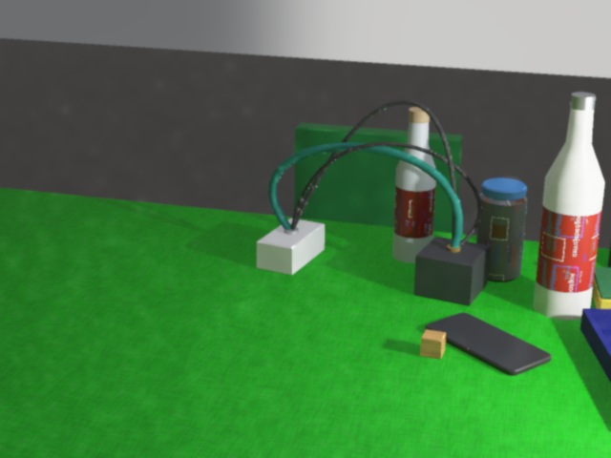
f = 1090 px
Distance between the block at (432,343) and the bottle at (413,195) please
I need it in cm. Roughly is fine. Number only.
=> 32
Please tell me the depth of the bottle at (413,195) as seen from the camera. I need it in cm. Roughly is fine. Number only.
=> 161
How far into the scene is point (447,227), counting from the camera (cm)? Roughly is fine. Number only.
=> 351
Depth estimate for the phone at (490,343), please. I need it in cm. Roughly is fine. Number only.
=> 138
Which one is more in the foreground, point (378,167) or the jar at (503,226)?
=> jar at (503,226)
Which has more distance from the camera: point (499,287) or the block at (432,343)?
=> point (499,287)
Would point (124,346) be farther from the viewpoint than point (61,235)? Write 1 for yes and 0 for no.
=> 0
